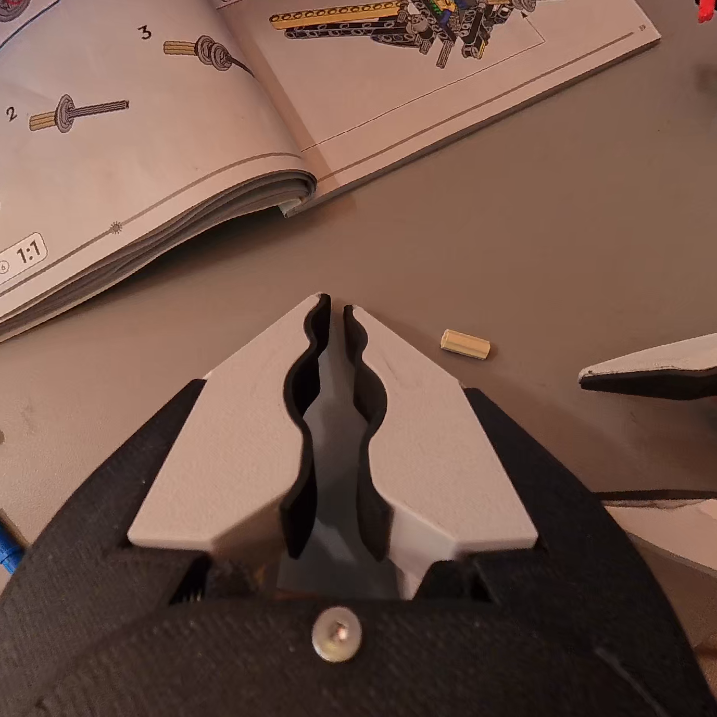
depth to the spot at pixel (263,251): 158 mm.
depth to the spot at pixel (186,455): 78 mm.
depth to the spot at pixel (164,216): 129 mm.
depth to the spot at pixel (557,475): 77 mm.
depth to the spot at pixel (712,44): 202 mm.
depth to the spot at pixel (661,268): 174 mm.
